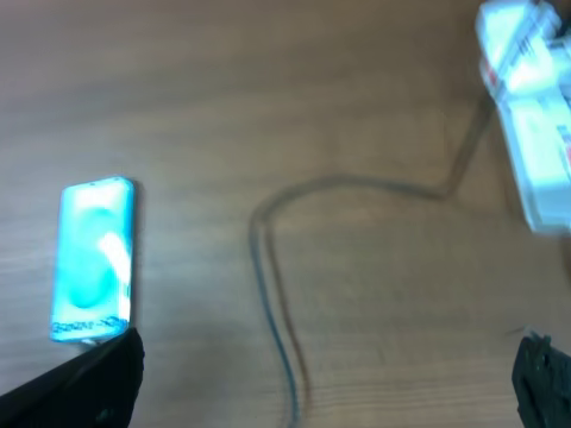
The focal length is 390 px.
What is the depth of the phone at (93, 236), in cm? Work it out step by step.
Physical size ≈ 14.6 cm
Opposite edges: (90, 339), (96, 181)
Apparent size = √((96 − 90)² + (339 − 181)²) = 158 px
Depth = focal length × physical size ÷ apparent size = 390 × 14.6 ÷ 158 = 36.0 cm
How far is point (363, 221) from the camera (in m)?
0.330
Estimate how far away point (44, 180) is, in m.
0.391
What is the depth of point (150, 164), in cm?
37.9
